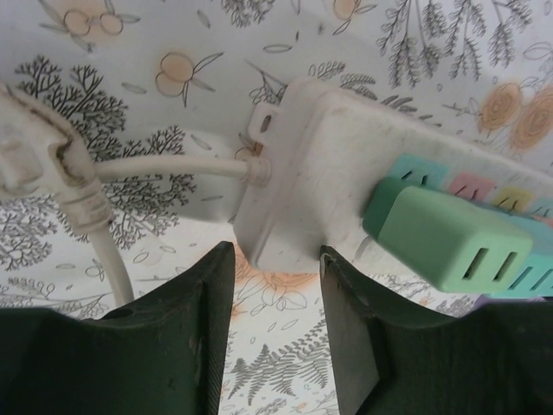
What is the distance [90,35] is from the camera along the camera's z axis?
101mm

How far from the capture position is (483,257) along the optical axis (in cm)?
11.1

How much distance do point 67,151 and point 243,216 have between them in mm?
73

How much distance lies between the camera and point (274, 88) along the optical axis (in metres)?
0.133

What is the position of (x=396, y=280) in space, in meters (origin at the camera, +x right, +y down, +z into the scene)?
(0.089, 0.054, 0.251)

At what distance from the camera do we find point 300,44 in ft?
0.419

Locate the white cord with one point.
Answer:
(172, 169)

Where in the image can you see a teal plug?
(442, 233)

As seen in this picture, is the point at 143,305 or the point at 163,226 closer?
the point at 143,305

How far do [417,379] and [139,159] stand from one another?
0.108m

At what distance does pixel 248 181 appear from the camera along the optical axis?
0.454 ft

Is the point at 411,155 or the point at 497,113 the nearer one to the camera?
the point at 411,155

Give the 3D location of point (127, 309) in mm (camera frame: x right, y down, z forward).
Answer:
(-34, 23, 77)

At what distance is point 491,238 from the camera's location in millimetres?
109

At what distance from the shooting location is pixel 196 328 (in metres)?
0.089

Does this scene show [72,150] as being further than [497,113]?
No

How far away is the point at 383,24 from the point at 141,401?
14.9cm

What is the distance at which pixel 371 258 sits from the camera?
168 mm

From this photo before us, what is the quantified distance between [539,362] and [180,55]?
0.120 meters
